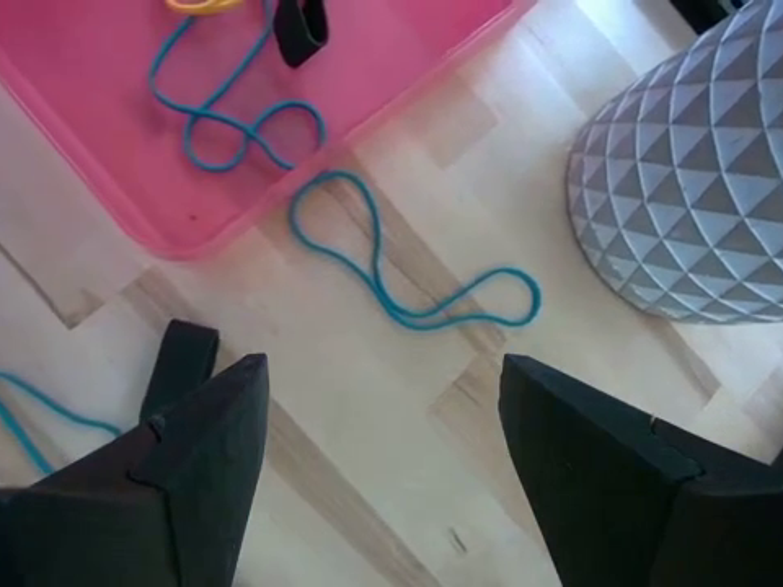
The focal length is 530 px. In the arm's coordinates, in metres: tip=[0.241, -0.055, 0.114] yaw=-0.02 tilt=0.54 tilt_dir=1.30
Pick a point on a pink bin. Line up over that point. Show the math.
Pink bin: at (70, 49)
Going straight down, the gripper lands at: (324, 380)
Gap right in the picture ≈ -0.117 m
Gap up in the picture ≈ 0.145 m
Picture right, in the arm's axes = (cos(yaw), sin(yaw)) = (cos(-0.02), sin(-0.02)) = (1.000, -0.020)
Picture up, in the arm's axes = (-sin(yaw), cos(yaw)) = (0.020, 1.000)
Move = gap right * picture right + gap up * picture up = -0.117 * (1.000, -0.020) + 0.145 * (0.020, 1.000) = (-0.114, 0.147) m
Goal = tip + move = (0.241, -0.055) + (-0.114, 0.147) = (0.127, 0.092) m
Length of the move = sqrt((-0.114)^2 + 0.147^2) = 0.186 m
Lined up before moving (within 0.02 m)? 0.186 >= 0.02, so no
